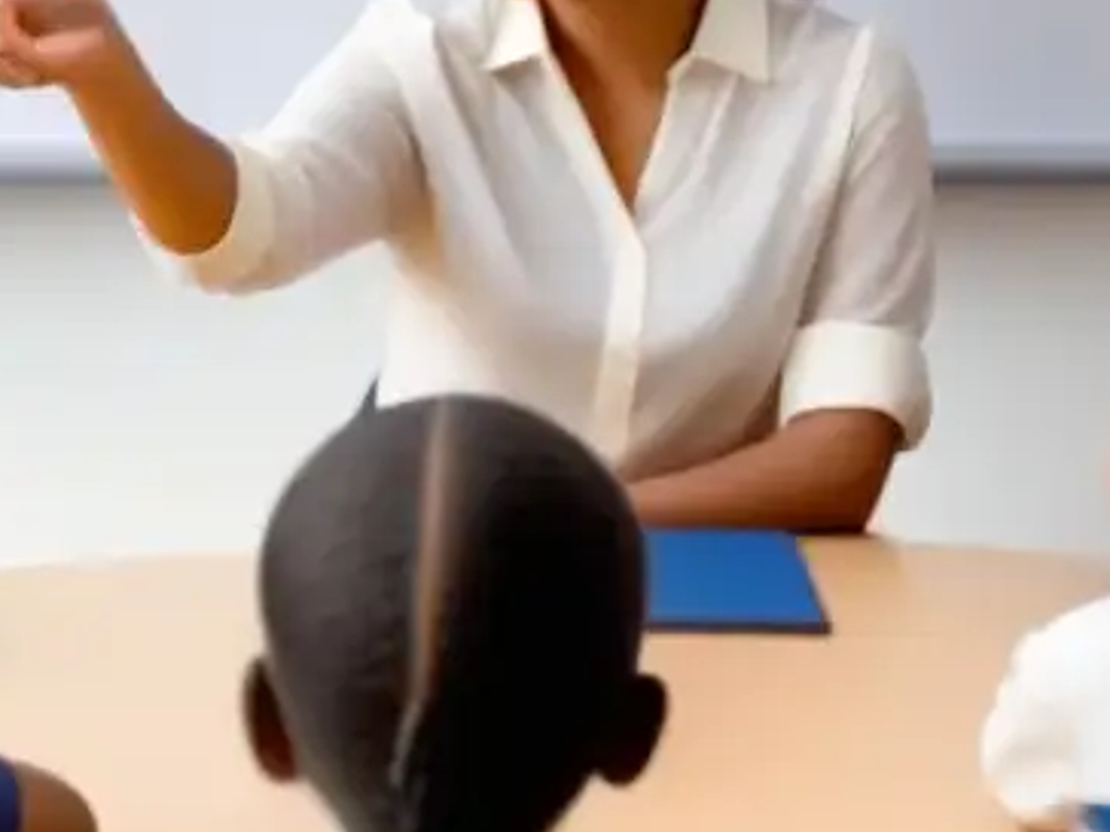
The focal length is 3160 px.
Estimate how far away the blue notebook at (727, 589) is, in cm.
225.8
